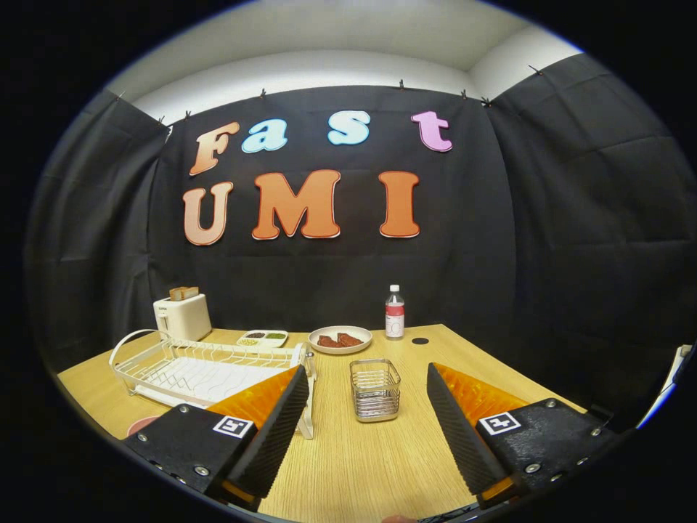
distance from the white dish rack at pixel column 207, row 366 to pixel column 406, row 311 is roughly 717 mm
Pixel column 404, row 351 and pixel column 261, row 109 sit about 1365 mm from each other.
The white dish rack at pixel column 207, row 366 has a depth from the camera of 450 mm.
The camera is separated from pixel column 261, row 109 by 912 mm.
